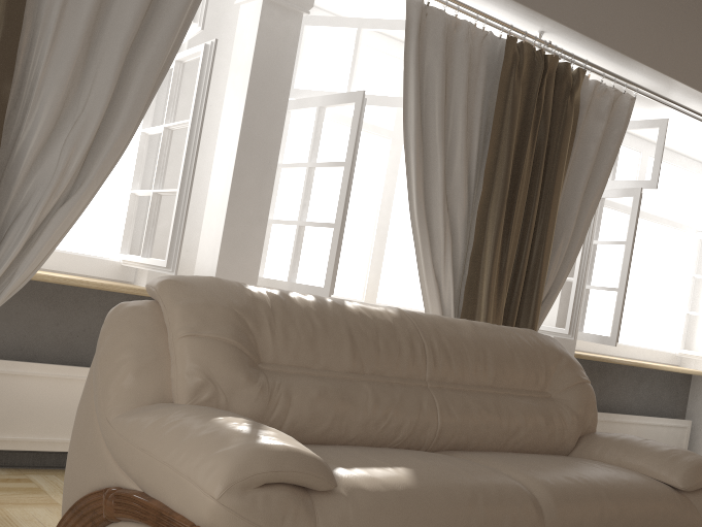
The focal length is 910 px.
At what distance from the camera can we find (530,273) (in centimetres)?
432

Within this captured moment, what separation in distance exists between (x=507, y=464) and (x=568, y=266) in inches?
77.4

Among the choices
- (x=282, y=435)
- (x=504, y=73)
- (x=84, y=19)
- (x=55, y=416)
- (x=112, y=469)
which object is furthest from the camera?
(x=504, y=73)

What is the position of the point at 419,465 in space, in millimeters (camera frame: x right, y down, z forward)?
(188, 559, 2506)

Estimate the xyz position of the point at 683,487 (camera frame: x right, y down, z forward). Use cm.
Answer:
(112, 76, 300)

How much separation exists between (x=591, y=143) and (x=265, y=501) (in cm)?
314

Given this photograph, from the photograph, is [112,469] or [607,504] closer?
[112,469]

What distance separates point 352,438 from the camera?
2.80 meters

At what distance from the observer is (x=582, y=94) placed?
454 centimetres

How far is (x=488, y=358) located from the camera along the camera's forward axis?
3.26 m

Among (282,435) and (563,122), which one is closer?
(282,435)

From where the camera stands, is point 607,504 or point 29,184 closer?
point 607,504

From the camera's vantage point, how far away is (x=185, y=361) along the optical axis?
8.37 feet

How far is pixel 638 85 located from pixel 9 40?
10.1 ft

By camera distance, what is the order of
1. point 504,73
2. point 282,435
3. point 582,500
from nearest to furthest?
1. point 282,435
2. point 582,500
3. point 504,73

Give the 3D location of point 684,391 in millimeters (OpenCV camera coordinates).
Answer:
(2411, 923, 6431)

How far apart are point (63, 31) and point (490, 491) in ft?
6.59

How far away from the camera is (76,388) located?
3819mm

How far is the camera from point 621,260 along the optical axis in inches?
241

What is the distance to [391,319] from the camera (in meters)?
3.12

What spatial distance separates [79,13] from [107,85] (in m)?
0.24

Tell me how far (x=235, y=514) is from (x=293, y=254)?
231 cm

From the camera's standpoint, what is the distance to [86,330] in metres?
3.94
